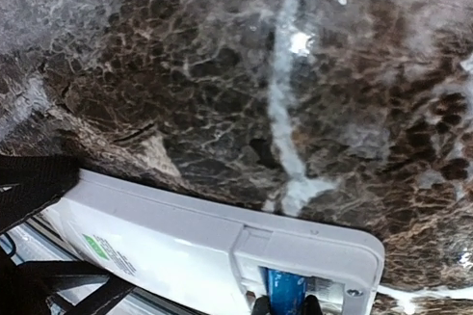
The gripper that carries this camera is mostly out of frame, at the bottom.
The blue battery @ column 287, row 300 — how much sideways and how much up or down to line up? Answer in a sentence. To point right at the blue battery @ column 287, row 300, I need to shift 0.0 centimeters to the right and 1.5 centimeters up.
